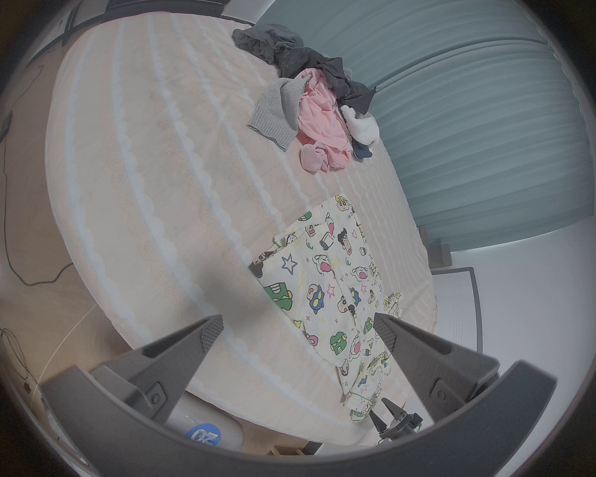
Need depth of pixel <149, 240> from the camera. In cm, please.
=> 13.2
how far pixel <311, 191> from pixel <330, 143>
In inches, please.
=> 4.8
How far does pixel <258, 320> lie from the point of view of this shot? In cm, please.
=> 19.7
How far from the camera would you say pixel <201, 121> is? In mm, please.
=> 184
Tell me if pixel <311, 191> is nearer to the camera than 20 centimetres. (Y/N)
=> N
